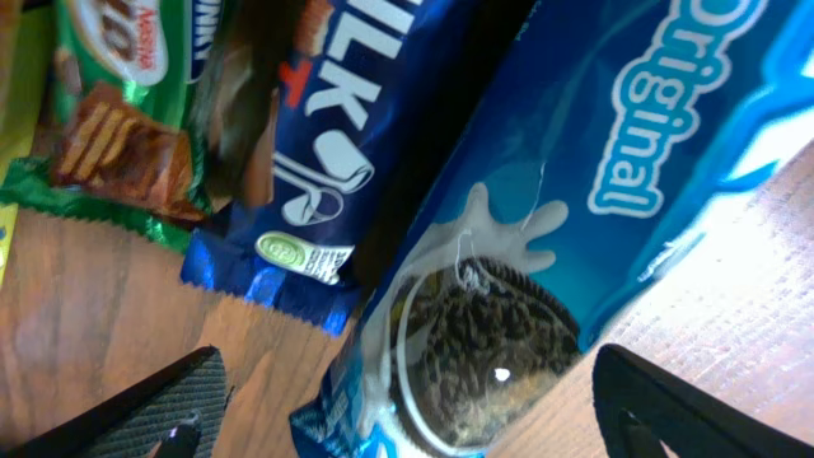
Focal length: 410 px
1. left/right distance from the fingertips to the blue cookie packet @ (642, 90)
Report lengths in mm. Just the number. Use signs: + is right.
31
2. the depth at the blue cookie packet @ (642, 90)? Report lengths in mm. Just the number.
53
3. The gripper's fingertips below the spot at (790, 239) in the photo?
yes
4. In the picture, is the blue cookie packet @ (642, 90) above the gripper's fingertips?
yes
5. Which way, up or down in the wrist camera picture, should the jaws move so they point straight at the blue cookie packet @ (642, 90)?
up
